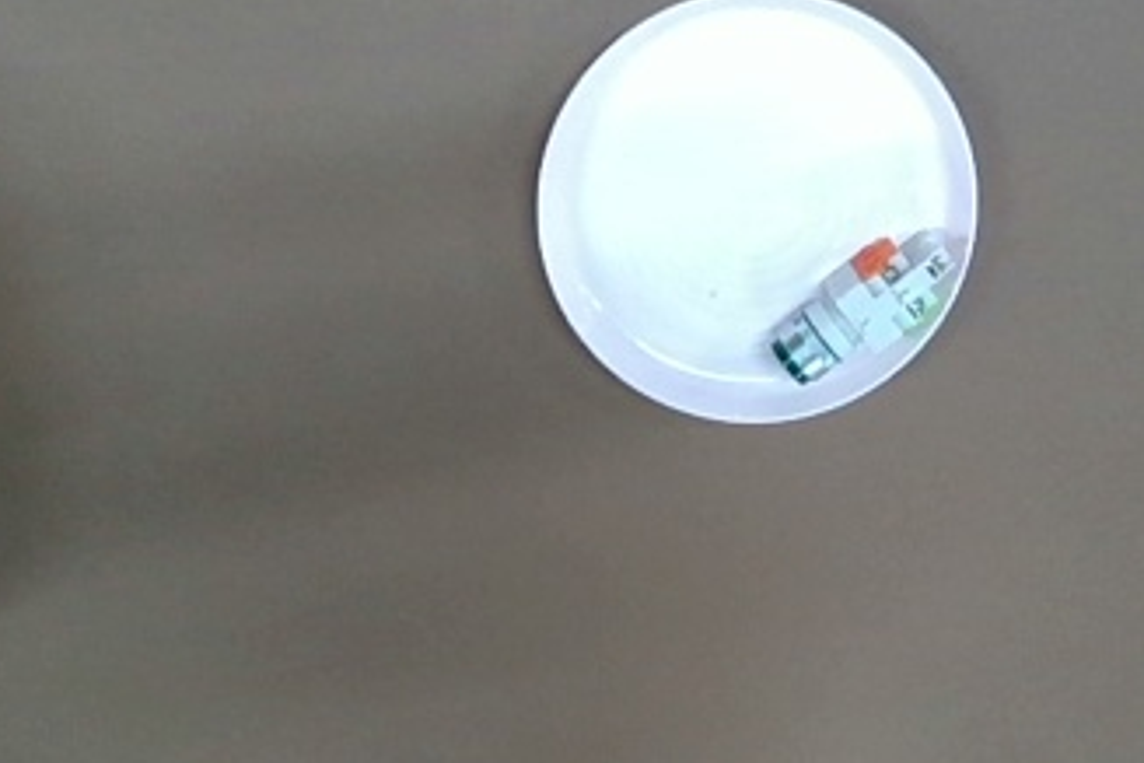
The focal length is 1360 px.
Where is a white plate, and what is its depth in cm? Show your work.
Pixel: (760, 134)
Opposite edges: (540, 206), (974, 206)
Size in pixels = 974 - 540 = 434 px
Actual size: about 18.3 cm
Distance from the camera = focal length * actual size / size in pixels = 1360 * 18.3 / 434 = 57.3 cm
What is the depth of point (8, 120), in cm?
56.7
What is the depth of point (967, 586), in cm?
63.5
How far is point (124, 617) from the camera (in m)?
0.63
